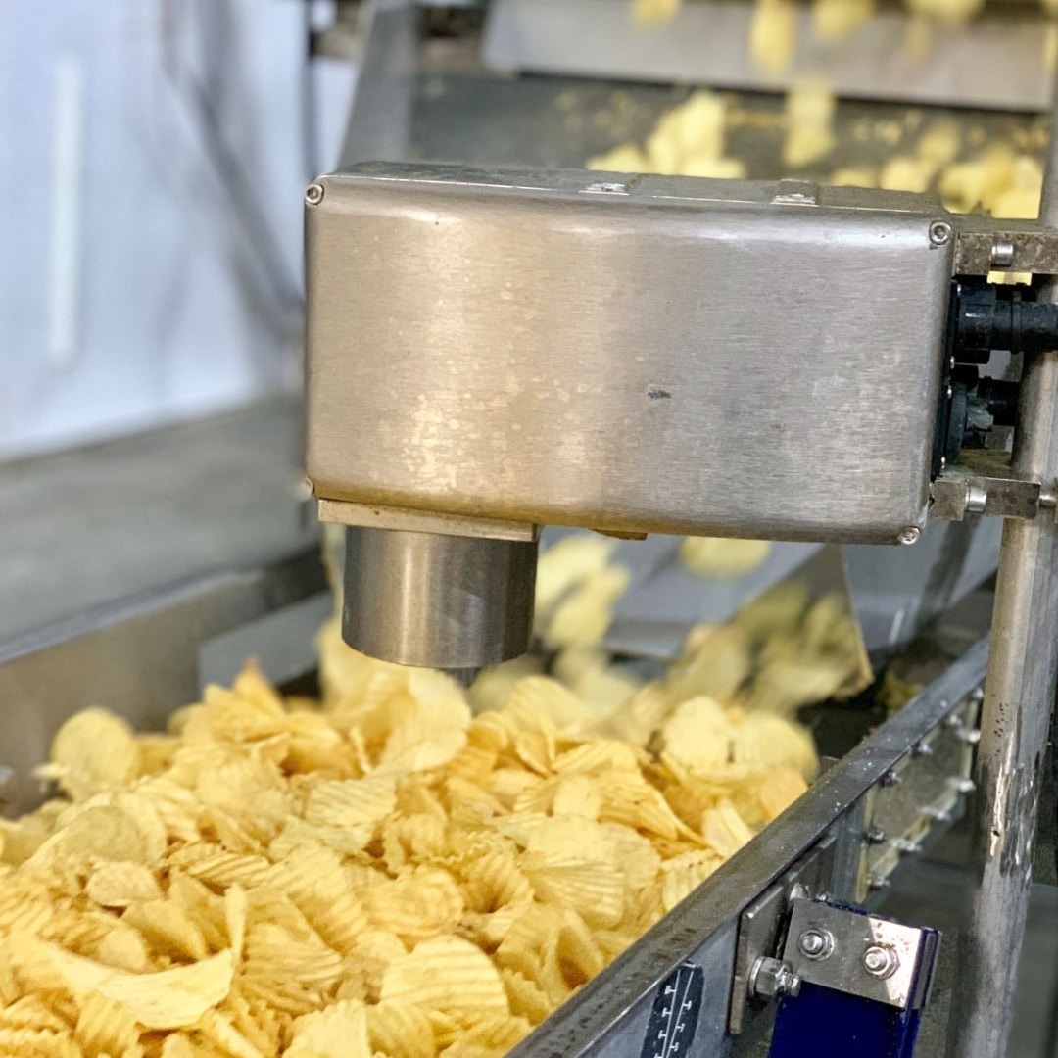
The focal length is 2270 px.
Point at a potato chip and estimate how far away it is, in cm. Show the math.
Pixel: (141, 989)
Endpoints: (23, 960), (223, 997)
Apparent span = √((223 - 23)² + (997 - 960)²) = 203 px
True span ≈ 8.9 cm
Depth = focal length · true span / apparent span = 2270 · 8.9 / 203 = 99.5 cm
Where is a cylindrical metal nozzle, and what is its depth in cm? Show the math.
Pixel: (437, 598)
Endpoints: (346, 590), (532, 604)
Apparent span = √((532 - 346)² + (604 - 590)²) = 187 px
True span ≈ 8.4 cm
Depth = focal length · true span / apparent span = 2270 · 8.4 / 187 = 102.0 cm
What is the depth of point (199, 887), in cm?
109.6
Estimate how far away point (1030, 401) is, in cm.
96.3
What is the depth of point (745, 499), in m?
0.91
